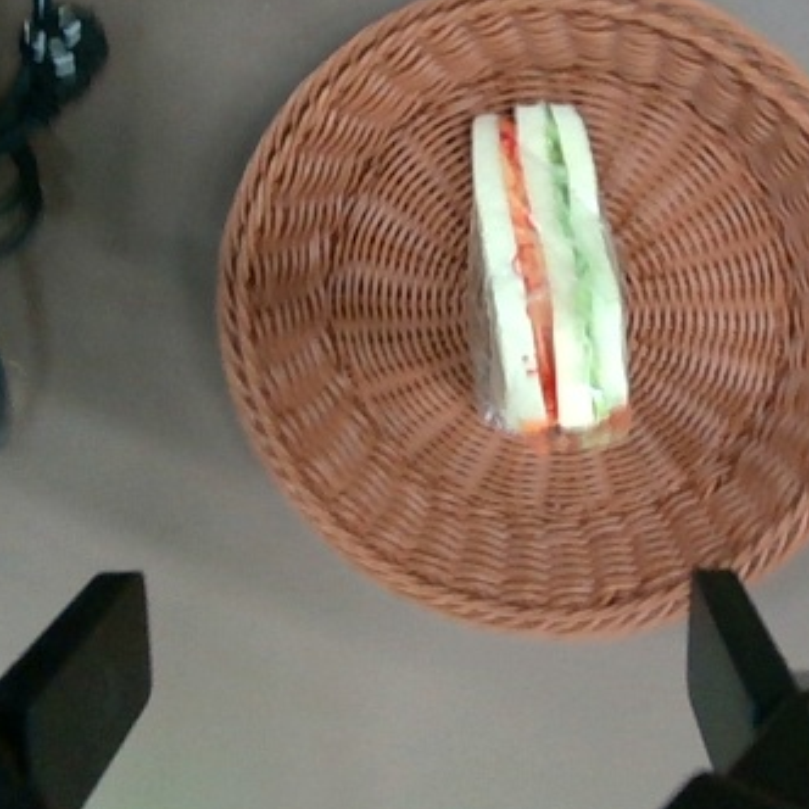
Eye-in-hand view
Question: To get the basket at x=741, y=193 more centred, should the arm rotate the camera a bit right?
A. no
B. yes
Answer: B

Question: Could the robot's hand less easily wrap fully around the sandwich than around the basket at x=741, y=193?
A. no
B. yes
Answer: A

Question: From the camera's own point of view, is the basket at x=741, y=193 toward its left or right?
A. left
B. right
Answer: B

Question: If the sandwich were tagged 'large' and the basket at x=741, y=193 tagged 'small', would the tags be wrong?
A. yes
B. no
Answer: A

